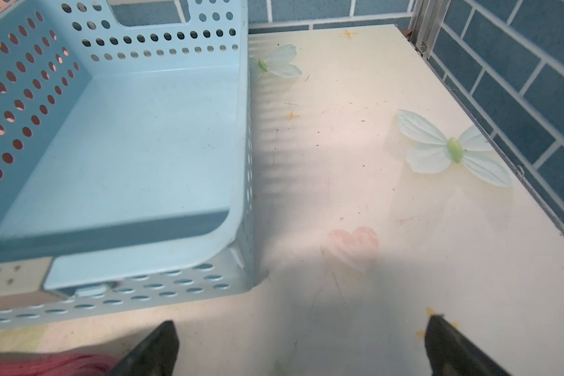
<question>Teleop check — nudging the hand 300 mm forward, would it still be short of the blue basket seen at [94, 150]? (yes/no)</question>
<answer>No</answer>
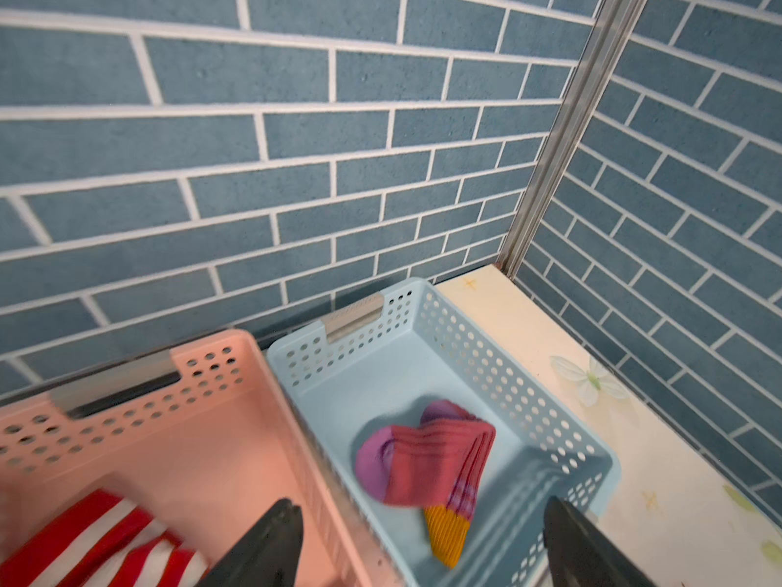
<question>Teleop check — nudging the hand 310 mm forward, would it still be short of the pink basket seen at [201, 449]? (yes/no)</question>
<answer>No</answer>
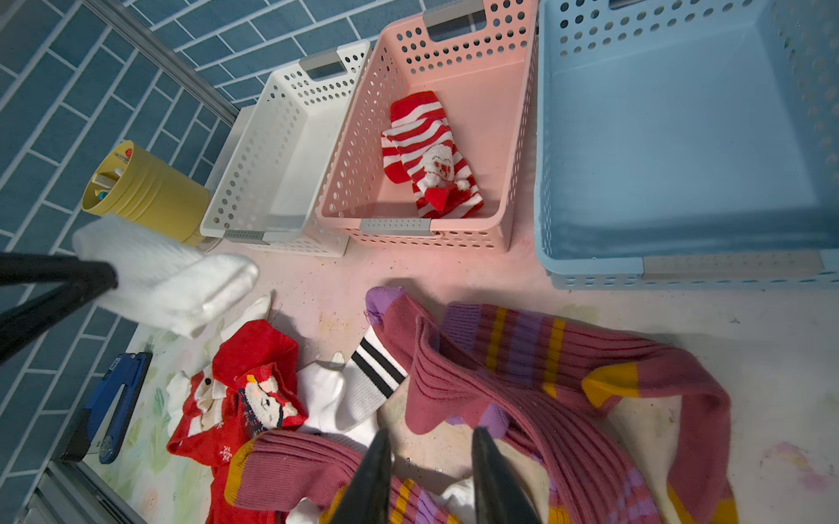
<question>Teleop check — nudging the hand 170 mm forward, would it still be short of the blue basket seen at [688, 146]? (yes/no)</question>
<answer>Yes</answer>
